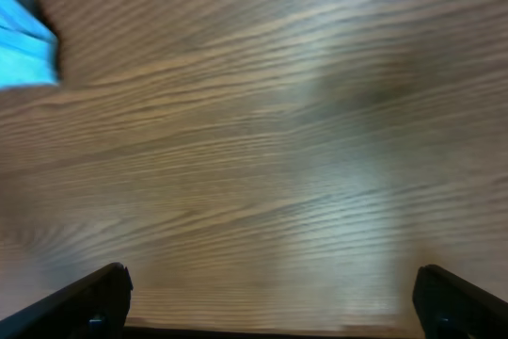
Query: What's the left-right, up-down, front-back correction to get the jaws on the fabric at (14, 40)? In centimetres, please. Just the number. Positive means right and up and forward.
Result: [-24.9, +6.2, +24.1]
